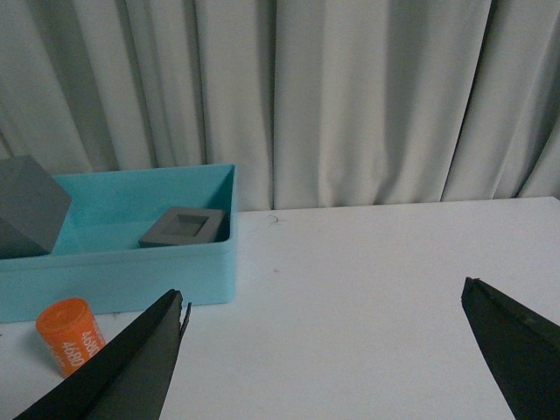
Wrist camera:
In the wrist view, how should the gripper be shifted to sit in line with the orange cylinder at <66, 325>, in mm?
=> left 209 mm, down 183 mm
After going 94 mm forward, am I still short of the orange cylinder at <66, 325>?
=> yep
Would lining up on the square-recess cube at <184, 225> mean heading right?
=> nope
